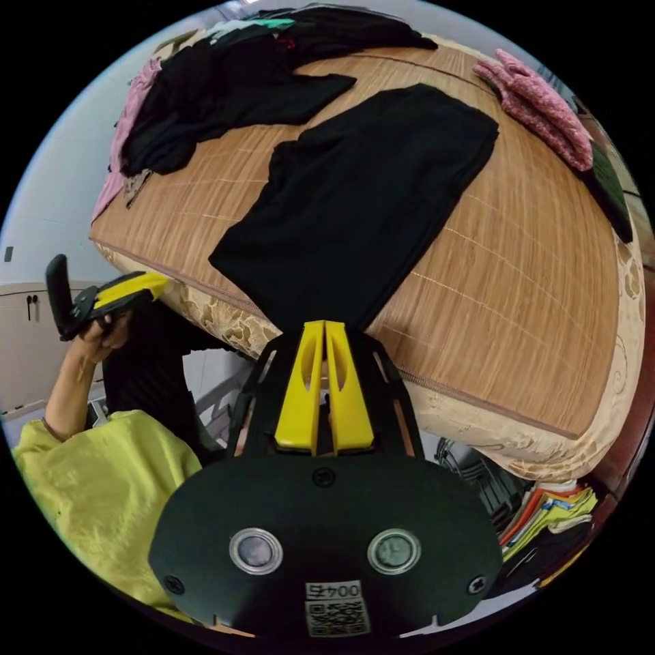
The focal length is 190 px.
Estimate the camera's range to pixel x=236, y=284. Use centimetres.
24.0
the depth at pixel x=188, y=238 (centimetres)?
28.1
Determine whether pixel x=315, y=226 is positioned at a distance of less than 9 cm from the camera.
no
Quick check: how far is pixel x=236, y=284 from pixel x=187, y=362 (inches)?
55.4
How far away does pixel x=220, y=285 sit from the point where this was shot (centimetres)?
26.8
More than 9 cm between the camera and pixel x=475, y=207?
yes
